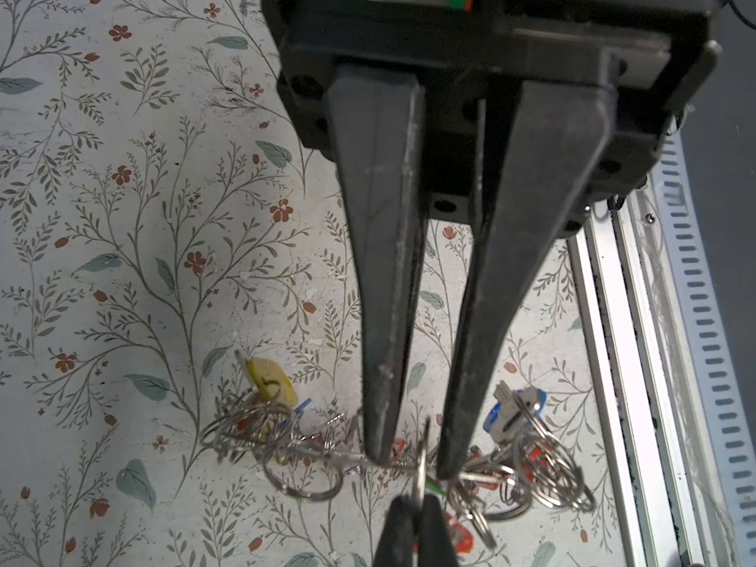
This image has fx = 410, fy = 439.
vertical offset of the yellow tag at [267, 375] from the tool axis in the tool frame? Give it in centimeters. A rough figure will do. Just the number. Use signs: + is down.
11
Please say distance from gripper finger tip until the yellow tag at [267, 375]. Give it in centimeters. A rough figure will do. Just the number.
24
